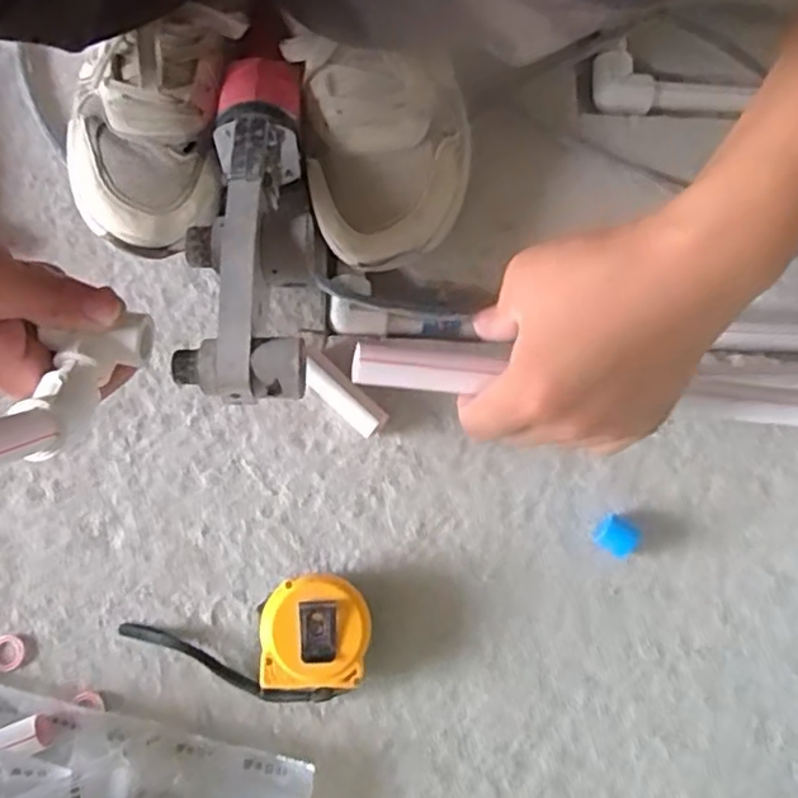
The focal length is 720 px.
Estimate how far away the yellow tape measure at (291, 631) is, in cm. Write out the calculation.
Endpoints: (126, 638), (344, 579)
Real size ≈ 13.4 cm
Apparent size = sqrt((344 - 126)^2 + (638 - 579)^2) = 226 px
Depth = focal length * real size / apparent size = 720 * 13.4 / 226 = 42.7 cm
